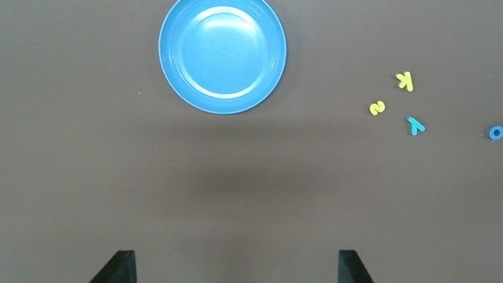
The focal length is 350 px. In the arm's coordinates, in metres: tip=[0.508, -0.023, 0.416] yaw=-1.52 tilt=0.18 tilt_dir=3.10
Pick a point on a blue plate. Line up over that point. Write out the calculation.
Blue plate: at (223, 44)
Going straight down, the gripper lands at: (257, 101)
Offset right in the image ≈ -0.054 m
Offset up in the image ≈ 0.089 m
Image right, in the arm's axes = (cos(yaw), sin(yaw)) = (cos(-1.52), sin(-1.52)) = (0.051, -0.999)
Image up, in the arm's axes = (-sin(yaw), cos(yaw)) = (0.999, 0.051)
Move = offset right · image right + offset up · image up = -0.054 · (0.051, -0.999) + 0.089 · (0.999, 0.051) = (0.086, 0.058) m
New position = tip + move = (0.508, -0.023) + (0.086, 0.058) = (0.594, 0.035) m
Length of the move = √(0.086² + 0.058²) = 0.104 m
Lined up before the move (within 0.02 m)? 0.104 ≥ 0.02, so no
